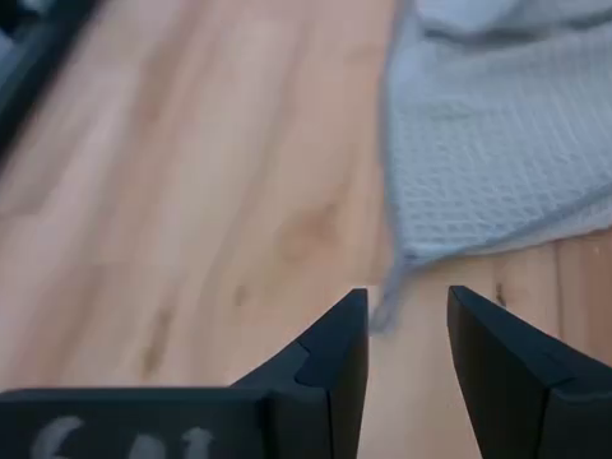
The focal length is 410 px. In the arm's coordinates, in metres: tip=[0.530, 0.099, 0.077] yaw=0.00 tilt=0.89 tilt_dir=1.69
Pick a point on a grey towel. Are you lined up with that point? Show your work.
Grey towel: at (568, 140)
Going straight down, the gripper lands at: (418, 366)
Gap right in the image: about 0.083 m
Gap up in the image: about 0.106 m
Image right, in the arm's axes = (cos(yaw), sin(yaw)) = (cos(0.00), sin(0.00)) = (1.000, 0.000)
Image up, in the arm's axes = (-sin(yaw), cos(yaw)) = (0.000, 1.000)
Move = gap right * image right + gap up * image up = 0.083 * (1.000, 0.000) + 0.106 * (0.000, 1.000) = (0.083, 0.106) m
New position = tip + move = (0.530, 0.099) + (0.083, 0.106) = (0.613, 0.205) m
Length of the move = sqrt(0.083^2 + 0.106^2) = 0.135 m
Lined up (within 0.02 m)? 0.135 >= 0.02, so no
